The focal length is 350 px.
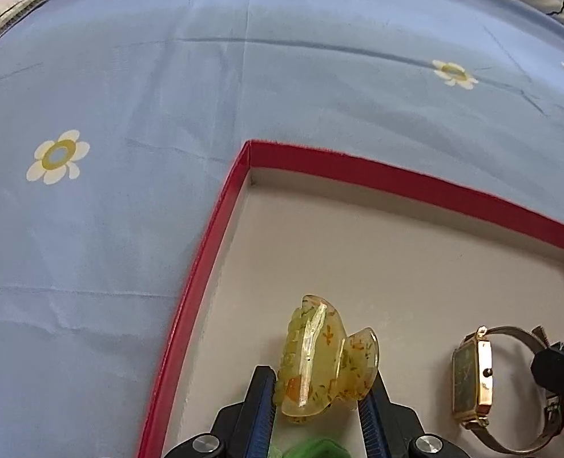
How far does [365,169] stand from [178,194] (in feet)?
0.306

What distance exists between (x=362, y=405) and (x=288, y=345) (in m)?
0.031

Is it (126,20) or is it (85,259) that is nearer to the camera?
(85,259)

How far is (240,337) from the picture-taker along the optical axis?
5.34 inches

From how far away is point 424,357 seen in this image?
134 millimetres

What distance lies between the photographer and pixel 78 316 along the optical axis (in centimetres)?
13.5

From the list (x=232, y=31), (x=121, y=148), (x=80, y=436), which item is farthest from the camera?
(x=232, y=31)

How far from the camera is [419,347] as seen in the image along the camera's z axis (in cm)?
13.7

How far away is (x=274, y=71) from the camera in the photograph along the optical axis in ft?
0.790

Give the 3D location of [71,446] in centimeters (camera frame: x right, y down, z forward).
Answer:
(-8.7, 8.0, 10.2)

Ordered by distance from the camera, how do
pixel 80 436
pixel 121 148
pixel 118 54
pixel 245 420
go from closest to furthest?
pixel 245 420 < pixel 80 436 < pixel 121 148 < pixel 118 54

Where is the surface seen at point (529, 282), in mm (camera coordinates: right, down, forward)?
(137, 25, 159)

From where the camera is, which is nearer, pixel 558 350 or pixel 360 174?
pixel 558 350

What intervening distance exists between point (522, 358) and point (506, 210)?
79mm

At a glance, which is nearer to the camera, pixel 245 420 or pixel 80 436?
pixel 245 420

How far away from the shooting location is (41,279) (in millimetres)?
142

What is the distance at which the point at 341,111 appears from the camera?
0.220 m

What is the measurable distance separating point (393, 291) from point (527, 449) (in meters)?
0.099

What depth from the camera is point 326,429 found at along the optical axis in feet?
0.378

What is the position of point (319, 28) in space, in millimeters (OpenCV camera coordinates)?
(29, -190, 290)

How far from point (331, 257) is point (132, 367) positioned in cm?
9.9

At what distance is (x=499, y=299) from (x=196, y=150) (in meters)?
0.180

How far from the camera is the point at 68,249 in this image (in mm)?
153
